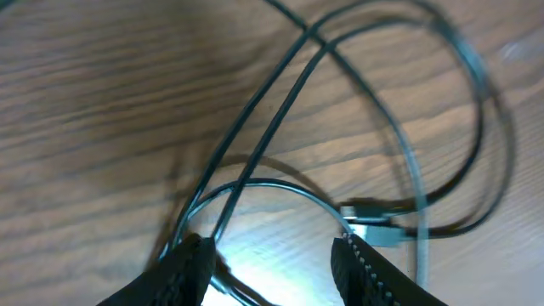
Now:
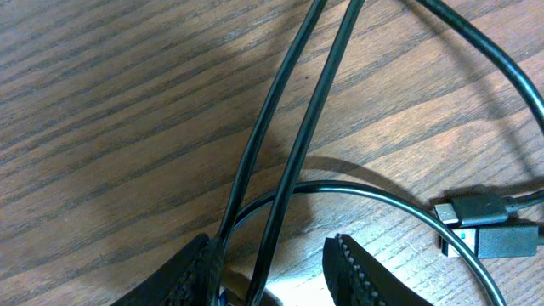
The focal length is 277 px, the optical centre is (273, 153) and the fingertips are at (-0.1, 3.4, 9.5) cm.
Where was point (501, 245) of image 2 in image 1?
[379, 237]
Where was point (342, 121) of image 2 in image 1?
[289, 140]
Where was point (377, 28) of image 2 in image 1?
[322, 83]
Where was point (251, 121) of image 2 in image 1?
[223, 132]
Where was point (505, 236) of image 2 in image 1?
[382, 232]
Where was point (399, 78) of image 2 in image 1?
[331, 119]
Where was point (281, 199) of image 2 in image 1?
[237, 191]
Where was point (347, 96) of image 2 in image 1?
[295, 125]
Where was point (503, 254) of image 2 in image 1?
[380, 244]
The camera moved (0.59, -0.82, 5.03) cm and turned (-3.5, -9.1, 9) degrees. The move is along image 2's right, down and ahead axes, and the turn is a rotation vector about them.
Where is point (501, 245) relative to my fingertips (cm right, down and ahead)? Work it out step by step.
Match in image 1: (379, 237)
Lens distortion: small
Corrected for the turn = (379, 237) rotated by (3.5, 9.1, -9) degrees = (443, 203)
Shift in x = 443 − 501 = -58 px
Pixels from centre = 443 − 273 = 170 px
Depth = (focal length × move right − pixels from centre × move ahead) ÷ shift = (277 × 0.59 − 170 × 5.03) ÷ (-58) = (163.43 − 855.1) ÷ (-58) = -691.67 ÷ (-58) = 11.9 cm
Right of the camera = (x − centre x) × depth ÷ focal length = (501 − 273) × 11.9 ÷ 277 = 9.8 cm
Down from the camera = (y − centre y) × depth ÷ focal length = (245 − 153) × 11.9 ÷ 277 = 4.0 cm
From the fingertips = (right, down, depth) − fingertips = (9.8, 4.0, 11.9) − (-0.1, 3.4, 9.5) = (9.9, 0.6, 2.4) cm
Between the fingers? no
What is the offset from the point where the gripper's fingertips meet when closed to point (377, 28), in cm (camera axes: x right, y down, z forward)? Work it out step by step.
Match in image 1: (322, 83)
Lens distortion: small
Corrected for the turn = (322, 83) rotated by (3.5, 9.1, -9) degrees = (356, 51)
Shift in y = 51 − 28 = 23 px
Pixels from centre = 51 − 153 = -102 px
Depth = (focal length × move down − pixels from centre × move ahead) ÷ shift = (277 × (-0.82) − (-102) × 5.03) ÷ 23 = (-227.14 − (-513.06)) ÷ 23 = 285.92 ÷ 23 = 12.4 cm
Right of the camera = (x − centre x) × depth ÷ focal length = (377 − 273) × 12.4 ÷ 277 = 4.7 cm
Down from the camera = (y − centre y) × depth ÷ focal length = (28 − 153) × 12.4 ÷ 277 = -5.6 cm
From the fingertips = (right, down, depth) − fingertips = (4.7, -5.6, 12.4) − (-0.1, 3.4, 9.5) = (4.8, -9.0, 2.9) cm
Between the fingers? no
